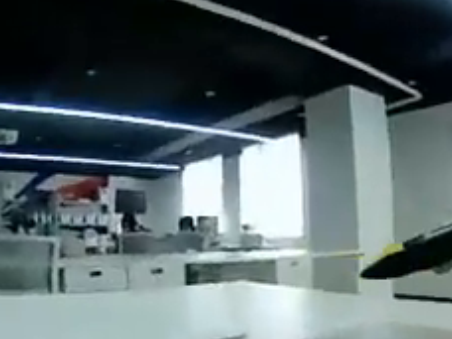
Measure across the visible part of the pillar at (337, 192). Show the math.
Actual size ≈ 99.8 cm
Endpoints: (308, 194), (391, 191)
Size in pixels = √((391 - 308)² + (194 - 191)²) = 83 px
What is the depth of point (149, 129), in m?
5.795
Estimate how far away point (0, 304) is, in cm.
81.8
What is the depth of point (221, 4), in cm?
302.8
